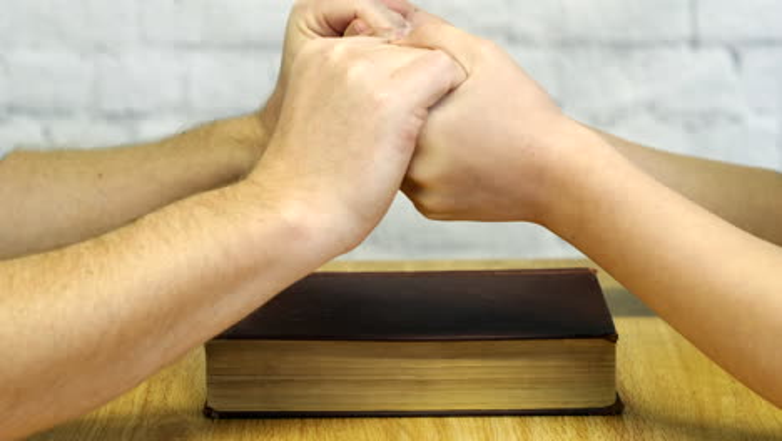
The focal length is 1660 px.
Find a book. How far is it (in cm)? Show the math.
Pixel: (420, 346)
Edges: (206, 359), (617, 336)
Size in the image = sqrt((617 - 206)^2 + (359 - 336)^2) = 412 px
Actual size: about 21.0 cm
Distance = focal length * actual size / size in the image = 1660 * 21.0 / 412 = 84.6 cm
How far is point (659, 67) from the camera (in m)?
1.211
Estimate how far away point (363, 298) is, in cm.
88.4
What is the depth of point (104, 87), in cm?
123.0
